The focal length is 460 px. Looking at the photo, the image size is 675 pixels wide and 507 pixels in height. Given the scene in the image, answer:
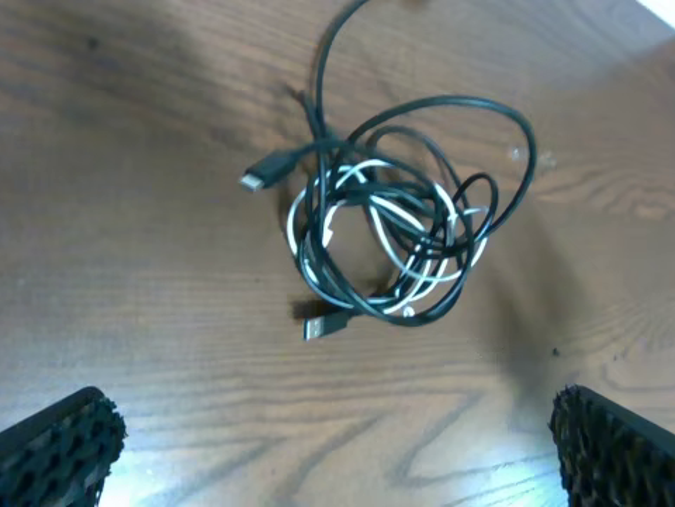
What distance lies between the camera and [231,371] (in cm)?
26.8

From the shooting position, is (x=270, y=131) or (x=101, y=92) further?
(x=270, y=131)

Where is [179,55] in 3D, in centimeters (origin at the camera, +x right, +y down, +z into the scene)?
(-9.5, -11.9, 27.3)

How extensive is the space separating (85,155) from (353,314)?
7.33 inches

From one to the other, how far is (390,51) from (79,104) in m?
0.24

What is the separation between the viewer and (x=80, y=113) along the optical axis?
23.8cm

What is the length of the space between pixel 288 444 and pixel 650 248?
58.5cm

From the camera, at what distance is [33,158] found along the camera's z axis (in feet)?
0.73

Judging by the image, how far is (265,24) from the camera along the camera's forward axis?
31.1 centimetres

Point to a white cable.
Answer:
[291,227]

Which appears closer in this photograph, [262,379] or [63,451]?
[63,451]

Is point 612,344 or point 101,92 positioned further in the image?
point 612,344

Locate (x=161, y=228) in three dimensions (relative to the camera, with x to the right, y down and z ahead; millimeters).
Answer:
(-99, -14, 255)

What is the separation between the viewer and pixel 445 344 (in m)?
0.37

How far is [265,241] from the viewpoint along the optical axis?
0.29m

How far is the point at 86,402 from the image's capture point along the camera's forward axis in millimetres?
87

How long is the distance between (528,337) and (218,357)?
0.31 meters

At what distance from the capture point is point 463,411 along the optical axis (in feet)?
1.23
